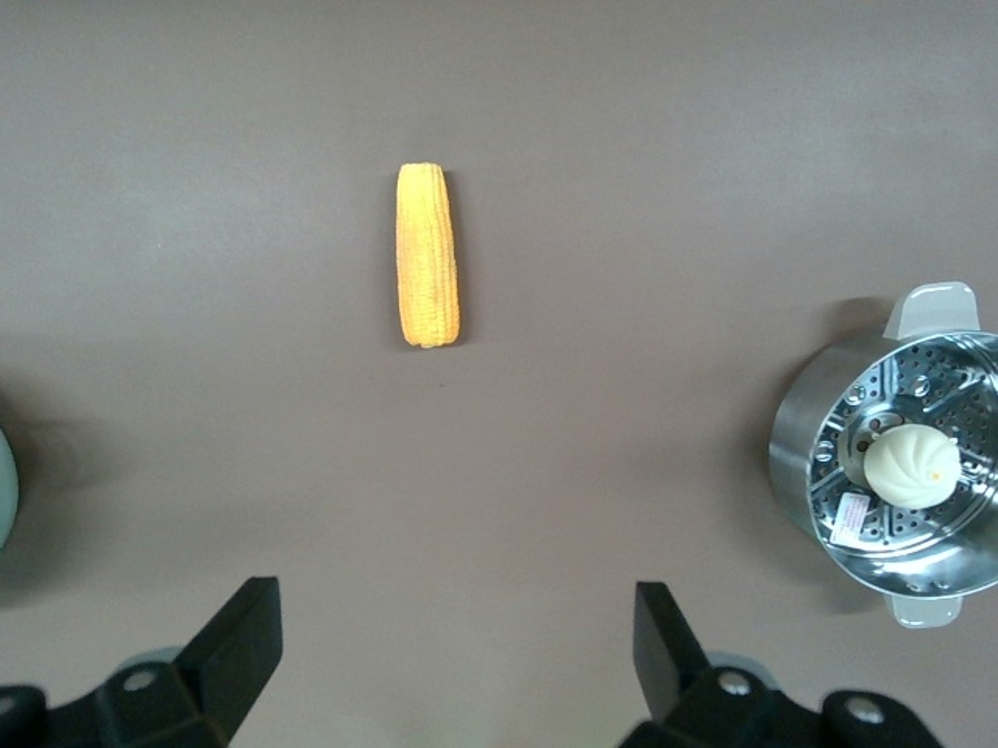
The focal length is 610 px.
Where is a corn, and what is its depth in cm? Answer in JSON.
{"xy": [424, 234], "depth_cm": 49.8}
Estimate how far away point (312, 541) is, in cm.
60.2
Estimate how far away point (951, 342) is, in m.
0.538
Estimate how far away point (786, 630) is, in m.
0.628
